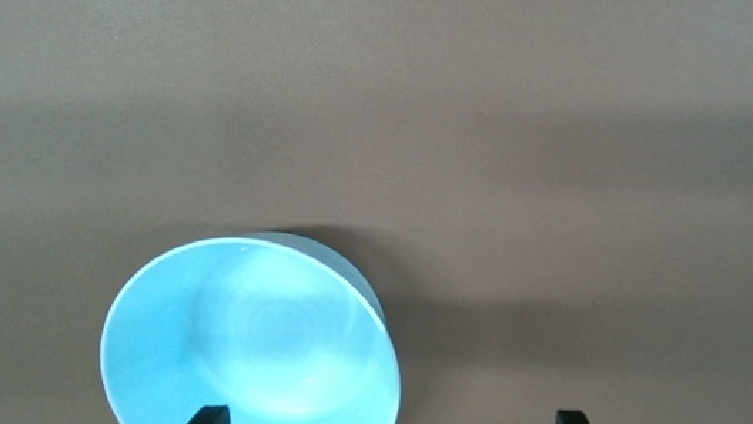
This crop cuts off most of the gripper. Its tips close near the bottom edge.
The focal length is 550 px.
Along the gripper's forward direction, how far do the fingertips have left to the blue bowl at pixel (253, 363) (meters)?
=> 0.10 meters.
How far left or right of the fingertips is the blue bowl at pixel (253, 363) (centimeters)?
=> 7 centimeters to the left.
